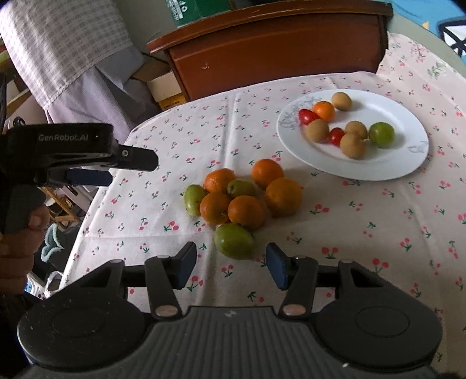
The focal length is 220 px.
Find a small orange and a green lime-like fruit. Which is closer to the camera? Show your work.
Small orange: at (266, 170), depth ≈ 20.6 cm
Green lime-like fruit: at (233, 241), depth ≈ 16.4 cm
Compare the depths: 16.4 < 20.6
Answer: green lime-like fruit
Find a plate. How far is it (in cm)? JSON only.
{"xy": [407, 154], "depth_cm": 17.8}
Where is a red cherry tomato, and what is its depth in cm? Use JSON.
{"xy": [337, 133], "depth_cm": 21.7}
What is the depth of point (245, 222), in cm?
18.0
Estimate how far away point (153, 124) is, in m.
0.434
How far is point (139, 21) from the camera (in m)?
0.580
